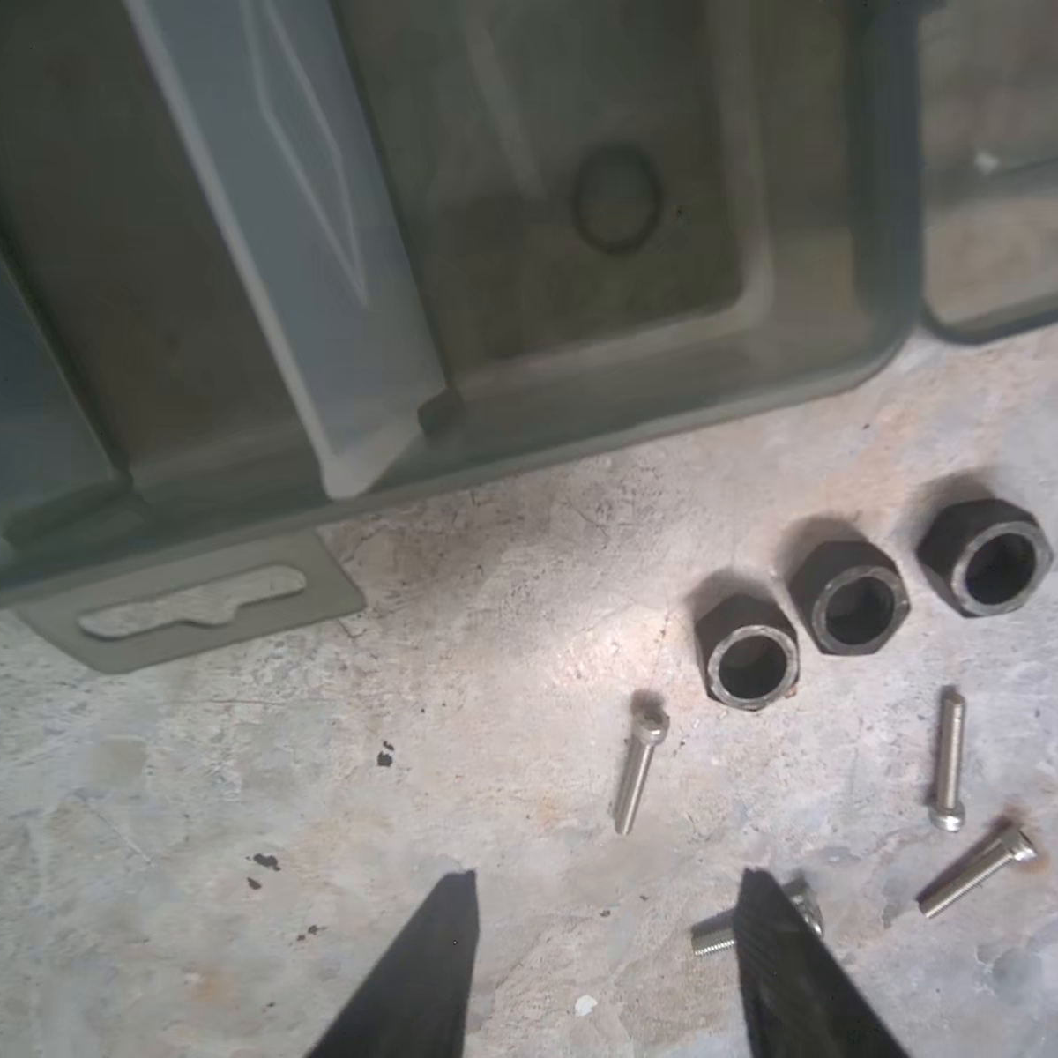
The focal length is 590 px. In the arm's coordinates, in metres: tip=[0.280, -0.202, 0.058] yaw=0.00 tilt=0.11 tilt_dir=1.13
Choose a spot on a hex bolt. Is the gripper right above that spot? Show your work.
Hex bolt: pixel (650, 725)
Spot straight below the gripper: (599, 699)
Offset right in the picture ≈ 0.012 m
Offset up in the picture ≈ -0.003 m
Picture right, in the arm's axes = (cos(yaw), sin(yaw)) = (cos(0.00), sin(0.00)) = (1.000, 0.000)
Picture up, in the arm's axes = (-sin(yaw), cos(yaw)) = (0.000, 1.000)
Move = offset right · picture right + offset up · picture up = 0.012 · (1.000, 0.000) + (-0.003) · (0.000, 1.000) = (0.012, -0.003) m
Target = tip + move = (0.280, -0.202) + (0.012, -0.003) = (0.292, -0.205) m
Length of the move = √(0.012² + (-0.003)²) = 0.012 m
Lined up (within 0.02 m)? 0.012 < 0.02, so yes
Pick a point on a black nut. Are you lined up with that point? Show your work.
Black nut: pixel (985, 553)
Spot straight below the gripper: (599, 699)
Offset right in the picture ≈ 0.082 m
Offset up in the picture ≈ 0.037 m
Picture right, in the arm's axes = (cos(yaw), sin(yaw)) = (cos(0.00), sin(0.00)) = (1.000, 0.000)
Picture up, in the arm's axes = (-sin(yaw), cos(yaw)) = (0.000, 1.000)
Move = offset right · picture right + offset up · picture up = 0.082 · (1.000, 0.000) + 0.037 · (0.000, 1.000) = (0.082, 0.037) m
Target = tip + move = (0.280, -0.202) + (0.082, 0.037) = (0.362, -0.165) m
Length of the move = √(0.082² + 0.037²) = 0.090 m
Lined up (within 0.02 m)? 0.090 ≥ 0.02, so no
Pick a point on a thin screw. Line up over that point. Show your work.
Thin screw: pixel (1015, 846)
Spot straight below the gripper: (599, 699)
Offset right in the picture ≈ 0.113 m
Offset up in the picture ≈ -0.045 m
Picture right, in the arm's axes = (cos(yaw), sin(yaw)) = (cos(0.00), sin(0.00)) = (1.000, 0.000)
Picture up, in the arm's axes = (-sin(yaw), cos(yaw)) = (0.000, 1.000)
Move = offset right · picture right + offset up · picture up = 0.113 · (1.000, 0.000) + (-0.045) · (0.000, 1.000) = (0.113, -0.045) m
Target = tip + move = (0.280, -0.202) + (0.113, -0.045) = (0.393, -0.247) m
Length of the move = √(0.113² + (-0.045)²) = 0.122 m
Lined up before the move (within 0.02 m)? 0.122 ≥ 0.02, so no
